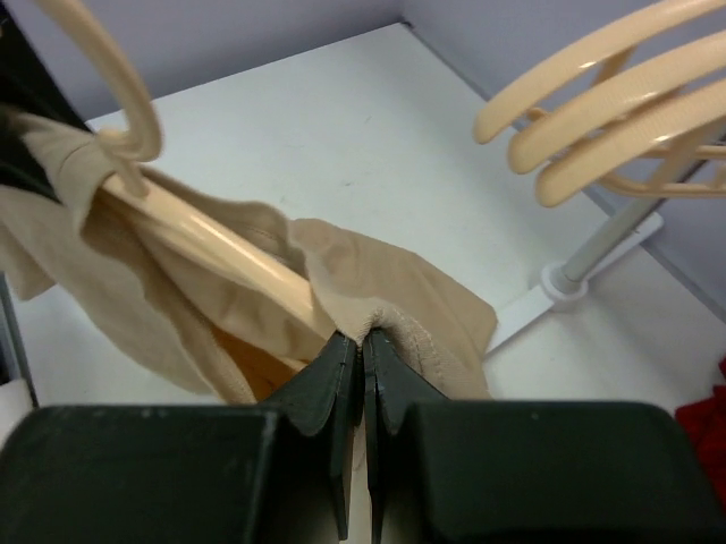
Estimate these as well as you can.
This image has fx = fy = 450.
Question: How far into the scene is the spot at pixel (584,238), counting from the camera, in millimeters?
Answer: approx. 585 mm

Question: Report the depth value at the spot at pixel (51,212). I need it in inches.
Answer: approx. 7.9 in

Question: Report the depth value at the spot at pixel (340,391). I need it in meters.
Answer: approx. 0.094 m

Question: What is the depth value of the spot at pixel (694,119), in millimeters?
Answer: approx. 181 mm

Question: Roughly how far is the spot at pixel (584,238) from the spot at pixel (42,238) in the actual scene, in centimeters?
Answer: approx. 58.3 cm

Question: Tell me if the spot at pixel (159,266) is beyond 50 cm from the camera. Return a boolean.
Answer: false

